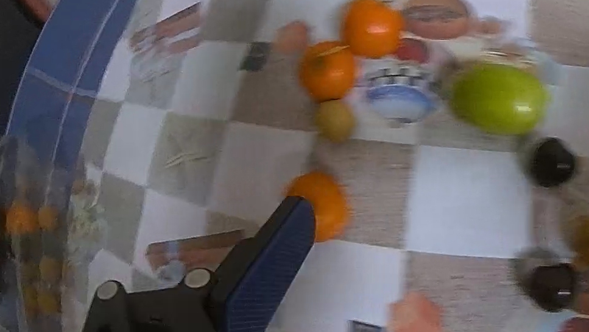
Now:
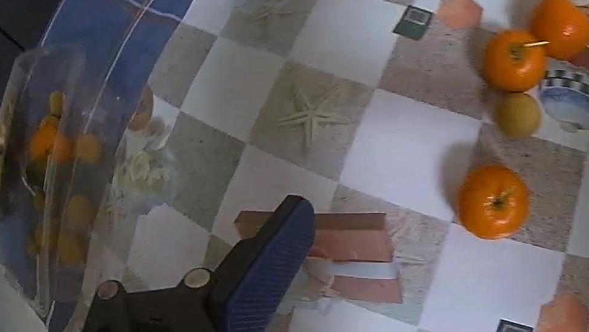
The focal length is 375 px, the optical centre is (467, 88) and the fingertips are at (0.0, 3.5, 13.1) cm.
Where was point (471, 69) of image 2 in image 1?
[300, 87]
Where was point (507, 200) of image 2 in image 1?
[326, 204]
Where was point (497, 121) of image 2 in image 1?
[323, 130]
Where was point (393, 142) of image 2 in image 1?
[243, 166]
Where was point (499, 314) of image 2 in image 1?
[348, 314]
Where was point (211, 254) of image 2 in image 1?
[136, 284]
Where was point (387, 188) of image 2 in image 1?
[241, 208]
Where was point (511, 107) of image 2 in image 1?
[322, 115]
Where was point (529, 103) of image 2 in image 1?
[340, 108]
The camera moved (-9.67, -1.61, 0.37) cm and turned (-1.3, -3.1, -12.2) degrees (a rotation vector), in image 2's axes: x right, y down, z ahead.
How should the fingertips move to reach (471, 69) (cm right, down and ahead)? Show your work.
Same point in image 1: (300, 87)
Lens distortion: too large to triangulate
Estimated depth ≈ 23.3 cm
Right of the camera = (x - centre x) · depth / focal length = (471 - 467) · 23.3 / 375 = 0.2 cm
Down from the camera = (y - centre y) · depth / focal length = (69 - 88) · 23.3 / 375 = -1.2 cm
From the fingertips = (right, down, depth) - fingertips = (0.2, -1.2, 23.3) - (0.0, 3.5, 13.1) = (0.2, -4.7, 10.2) cm
Between the fingers? no
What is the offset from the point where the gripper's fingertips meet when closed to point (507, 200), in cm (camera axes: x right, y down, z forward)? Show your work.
Same point in image 1: (326, 204)
Lens distortion: too large to triangulate
Estimated depth ≈ 17.4 cm
Right of the camera ≈ 2.0 cm
Down from the camera ≈ 5.4 cm
From the fingertips = (right, down, depth) - fingertips = (2.0, 5.4, 17.4) - (0.0, 3.5, 13.1) = (2.0, 1.9, 4.3) cm
Between the fingers? no
